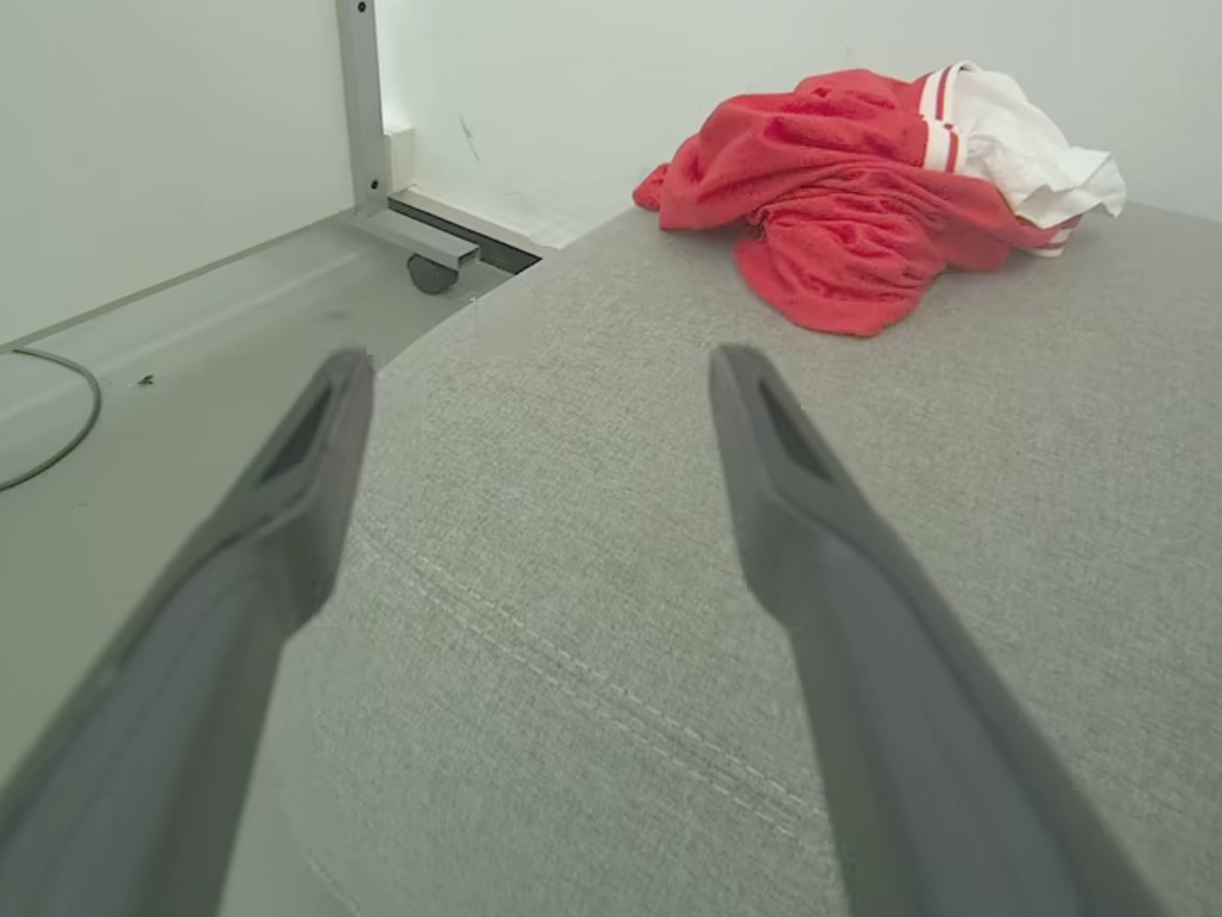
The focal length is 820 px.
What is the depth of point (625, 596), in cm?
26.1
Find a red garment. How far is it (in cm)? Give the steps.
Pixel: (796, 163)
Edge pixels: (767, 301), (934, 125)
Size in pixels = √((934 - 767)² + (301 - 125)²) = 243 px
Real size ≈ 10.6 cm
Depth = focal length × real size / size in pixels = 820 × 10.6 / 243 = 35.8 cm
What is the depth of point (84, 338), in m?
0.87
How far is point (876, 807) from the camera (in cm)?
6.1
